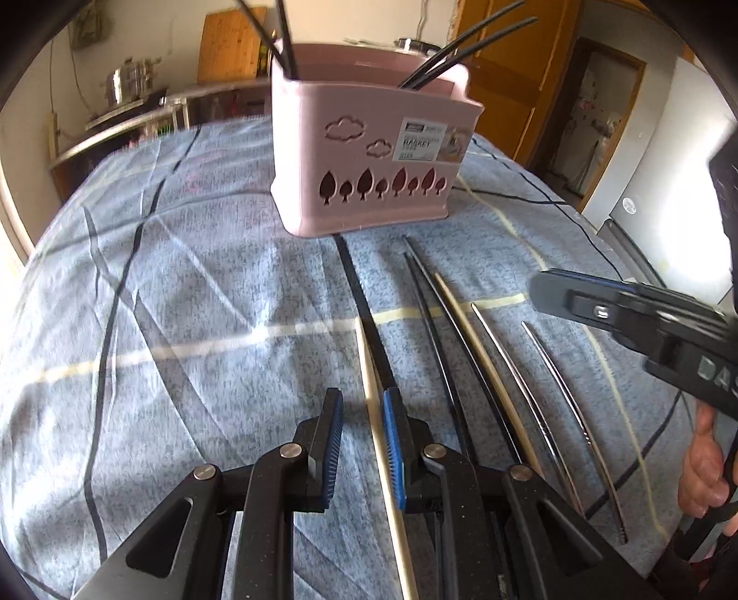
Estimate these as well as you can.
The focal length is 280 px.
So is the spot at pixel (404, 438) further from the camera than 120 mm, would you say?
No
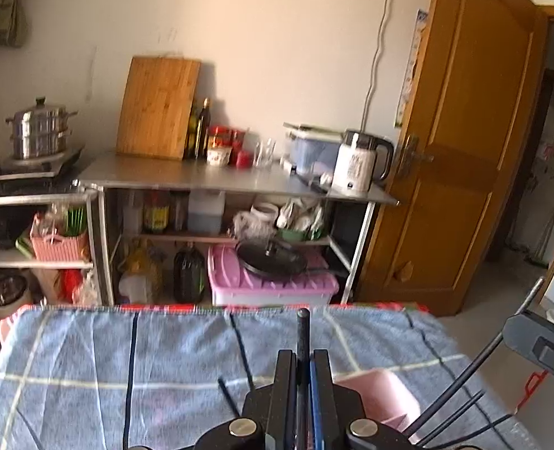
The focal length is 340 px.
So is the spot at pixel (249, 19) further from the camera than 760 mm, would you say?
Yes
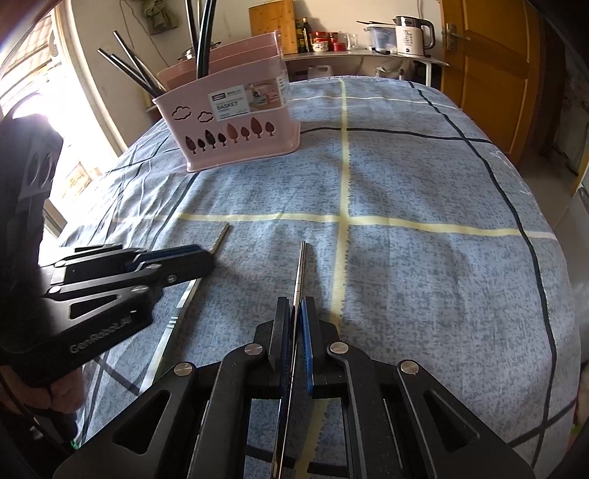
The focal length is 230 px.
So is the spot at pixel (165, 228) further from the camera than 400 mm, would you say?
No
